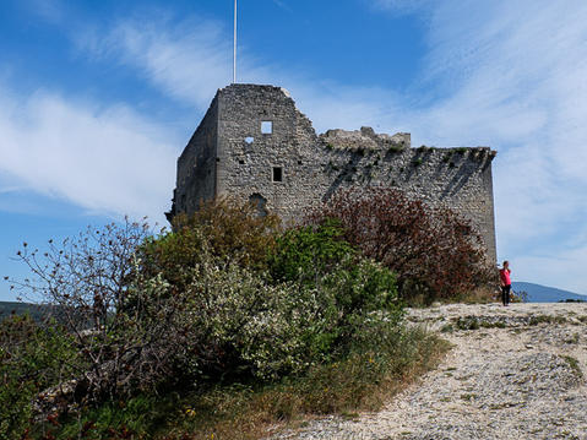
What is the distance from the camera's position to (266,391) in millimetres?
8299

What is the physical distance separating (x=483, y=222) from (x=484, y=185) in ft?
4.48

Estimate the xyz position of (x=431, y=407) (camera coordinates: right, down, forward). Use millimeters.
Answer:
(1810, 2425, 7770)

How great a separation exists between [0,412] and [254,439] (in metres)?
2.71

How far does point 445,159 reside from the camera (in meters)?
20.5

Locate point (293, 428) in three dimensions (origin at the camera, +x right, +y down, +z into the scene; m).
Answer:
(0.01, 2.51, 7.28)

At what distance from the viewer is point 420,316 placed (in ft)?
42.5

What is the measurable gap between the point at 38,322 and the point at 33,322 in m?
0.07

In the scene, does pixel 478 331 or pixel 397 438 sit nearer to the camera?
pixel 397 438

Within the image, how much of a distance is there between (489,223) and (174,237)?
1239cm

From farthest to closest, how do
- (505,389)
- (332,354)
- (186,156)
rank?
(186,156) → (332,354) → (505,389)

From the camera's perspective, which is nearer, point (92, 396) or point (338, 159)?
point (92, 396)

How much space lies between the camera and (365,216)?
17385 millimetres

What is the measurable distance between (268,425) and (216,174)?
12.2 meters

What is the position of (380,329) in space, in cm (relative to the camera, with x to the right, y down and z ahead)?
(150, 185, 1012)

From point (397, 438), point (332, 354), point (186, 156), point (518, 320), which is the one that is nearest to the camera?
point (397, 438)

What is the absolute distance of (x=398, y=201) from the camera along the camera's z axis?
60.9 ft

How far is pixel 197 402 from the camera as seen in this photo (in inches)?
330

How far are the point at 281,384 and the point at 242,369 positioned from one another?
0.74m

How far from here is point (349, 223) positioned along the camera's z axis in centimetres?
1697

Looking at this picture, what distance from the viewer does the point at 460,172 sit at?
67.5ft

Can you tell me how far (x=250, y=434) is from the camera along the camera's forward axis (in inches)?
281
